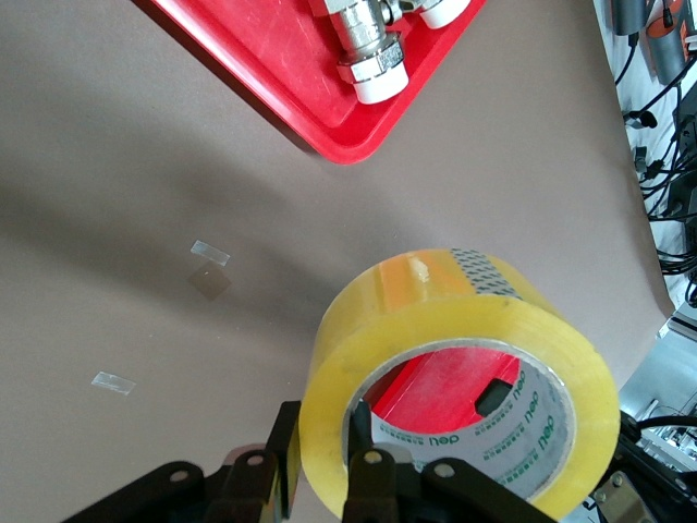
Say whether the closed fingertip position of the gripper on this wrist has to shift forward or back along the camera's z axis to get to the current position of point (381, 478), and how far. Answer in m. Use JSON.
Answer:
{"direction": "back", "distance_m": 0.057}

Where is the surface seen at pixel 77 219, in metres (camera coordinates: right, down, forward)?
(-0.182, -0.031, 0.278)

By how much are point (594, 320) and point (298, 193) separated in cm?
65.0

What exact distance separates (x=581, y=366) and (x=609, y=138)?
53.1cm

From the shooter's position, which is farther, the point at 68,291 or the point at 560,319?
the point at 68,291

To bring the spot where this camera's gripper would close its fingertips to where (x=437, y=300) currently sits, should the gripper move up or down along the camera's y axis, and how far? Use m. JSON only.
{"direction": "up", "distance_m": 0.052}

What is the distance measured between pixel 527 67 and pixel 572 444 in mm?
397

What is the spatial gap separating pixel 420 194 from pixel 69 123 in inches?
11.58

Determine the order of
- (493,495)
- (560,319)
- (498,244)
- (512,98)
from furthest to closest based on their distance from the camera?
(498,244) > (512,98) > (560,319) > (493,495)

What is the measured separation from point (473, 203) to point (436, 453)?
1.091ft

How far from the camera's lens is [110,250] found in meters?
0.296

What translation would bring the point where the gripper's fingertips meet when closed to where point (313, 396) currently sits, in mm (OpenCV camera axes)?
(-2, -20, -27)

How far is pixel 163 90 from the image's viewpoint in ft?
0.895

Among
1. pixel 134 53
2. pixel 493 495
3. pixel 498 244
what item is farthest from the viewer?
pixel 498 244

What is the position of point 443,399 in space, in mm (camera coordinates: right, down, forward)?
(127, 185, 585)

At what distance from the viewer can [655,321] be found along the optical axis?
93.0 centimetres

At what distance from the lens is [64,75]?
244 millimetres

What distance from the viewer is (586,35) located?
446mm

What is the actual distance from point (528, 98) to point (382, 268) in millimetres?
376

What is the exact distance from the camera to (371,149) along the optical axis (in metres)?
0.342

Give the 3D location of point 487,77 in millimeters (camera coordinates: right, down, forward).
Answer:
(130, -181, 403)

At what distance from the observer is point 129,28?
0.821 ft

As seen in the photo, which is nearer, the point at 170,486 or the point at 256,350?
the point at 170,486

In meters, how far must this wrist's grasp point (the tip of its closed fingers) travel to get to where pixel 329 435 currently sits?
0.022

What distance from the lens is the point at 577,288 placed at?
67.3 cm

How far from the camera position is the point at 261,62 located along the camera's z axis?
29.3cm

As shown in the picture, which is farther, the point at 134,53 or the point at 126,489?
the point at 134,53
